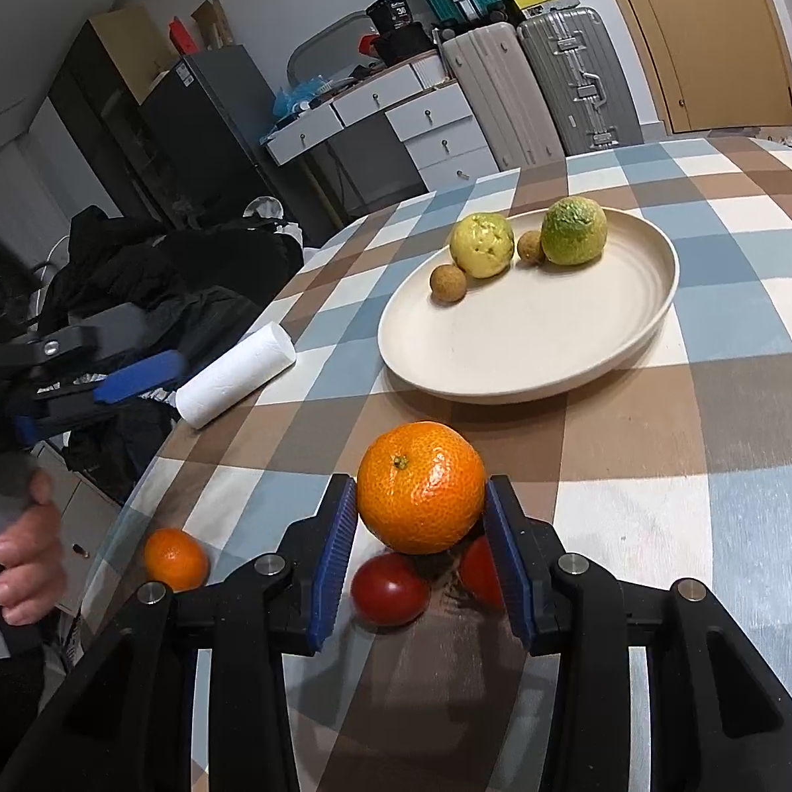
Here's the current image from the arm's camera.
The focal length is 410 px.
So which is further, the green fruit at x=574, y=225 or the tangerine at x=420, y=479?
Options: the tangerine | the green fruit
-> the green fruit
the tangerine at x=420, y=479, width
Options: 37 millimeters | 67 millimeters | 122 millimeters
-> 37 millimeters
